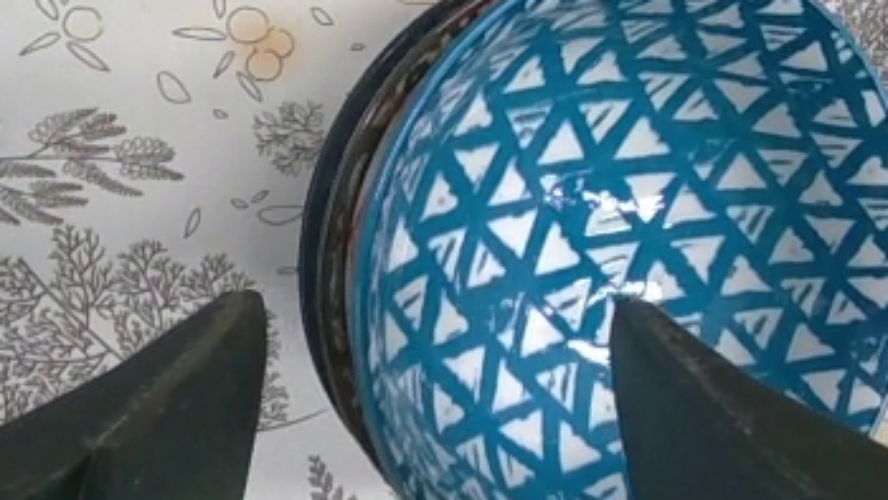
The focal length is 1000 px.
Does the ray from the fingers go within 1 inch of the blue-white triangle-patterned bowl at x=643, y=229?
no
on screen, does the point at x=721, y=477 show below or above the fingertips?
below
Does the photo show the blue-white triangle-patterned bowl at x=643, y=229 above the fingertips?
yes
